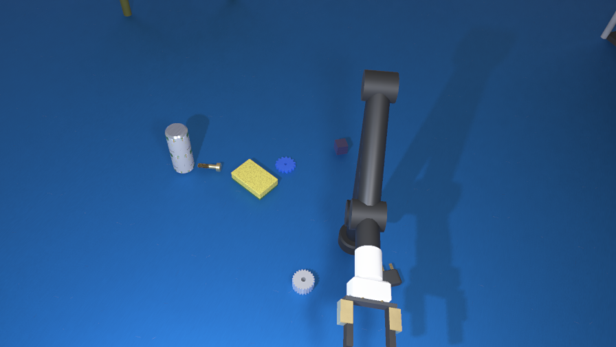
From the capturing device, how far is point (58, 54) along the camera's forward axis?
1506mm

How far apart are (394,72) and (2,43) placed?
4.384 ft

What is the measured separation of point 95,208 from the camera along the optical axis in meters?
1.136

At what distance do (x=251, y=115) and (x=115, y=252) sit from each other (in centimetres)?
53.2

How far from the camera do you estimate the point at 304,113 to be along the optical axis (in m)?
1.386

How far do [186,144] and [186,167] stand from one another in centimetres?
7.6

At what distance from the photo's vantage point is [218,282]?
1029 mm

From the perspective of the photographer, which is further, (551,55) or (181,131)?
(551,55)

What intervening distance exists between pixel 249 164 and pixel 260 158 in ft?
0.196

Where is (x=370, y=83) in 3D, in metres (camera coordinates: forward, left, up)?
(0.857, -0.113, 0.162)

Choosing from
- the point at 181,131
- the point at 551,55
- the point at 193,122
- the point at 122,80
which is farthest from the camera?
the point at 551,55

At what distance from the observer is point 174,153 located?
1160 mm

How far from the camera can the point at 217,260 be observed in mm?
1063

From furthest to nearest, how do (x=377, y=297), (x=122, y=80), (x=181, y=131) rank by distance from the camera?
(x=122, y=80) → (x=181, y=131) → (x=377, y=297)

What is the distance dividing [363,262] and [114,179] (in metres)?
0.717

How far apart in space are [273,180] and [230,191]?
0.363ft

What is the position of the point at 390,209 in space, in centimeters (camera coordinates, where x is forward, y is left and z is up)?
(117.9, -20.5, -9.0)

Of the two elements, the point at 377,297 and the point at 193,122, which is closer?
the point at 377,297

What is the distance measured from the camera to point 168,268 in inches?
41.15

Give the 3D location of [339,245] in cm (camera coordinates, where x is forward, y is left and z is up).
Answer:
(109.9, -7.2, -16.6)

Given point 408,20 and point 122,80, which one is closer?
point 122,80

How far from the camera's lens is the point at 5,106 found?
4.408 ft

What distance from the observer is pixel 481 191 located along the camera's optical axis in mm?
1231
